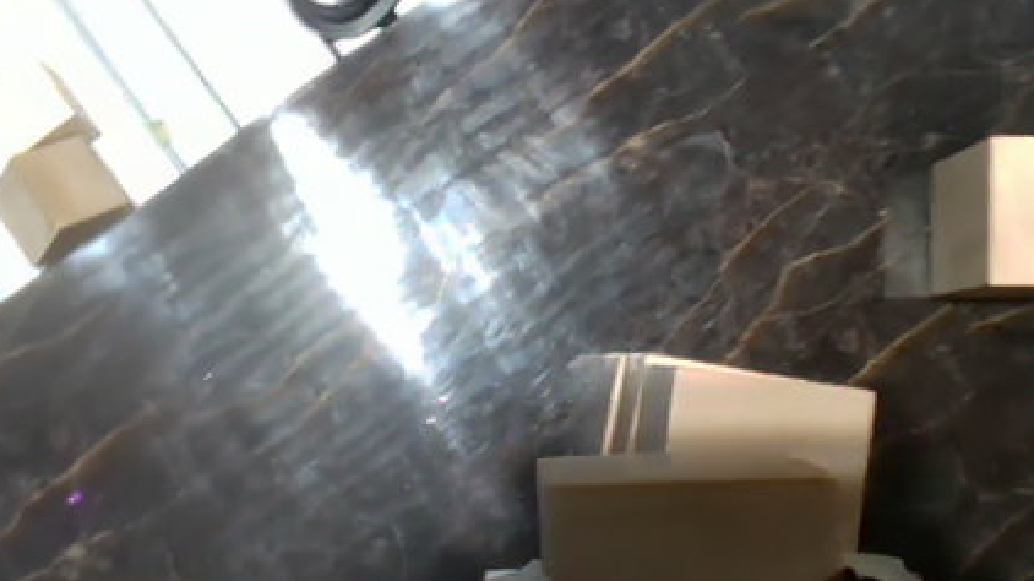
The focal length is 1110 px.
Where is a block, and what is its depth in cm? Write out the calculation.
Location: (1027, 194)
Opposite edges: (1032, 138), (1032, 292)
Apparent span = 292 − 138 = 154 px
Physical span ≈ 5.2 cm
Depth = focal length × physical span ÷ apparent span = 1110 × 5.2 ÷ 154 = 37.5 cm
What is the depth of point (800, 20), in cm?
42.2
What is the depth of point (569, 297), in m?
0.419
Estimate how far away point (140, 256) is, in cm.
41.5
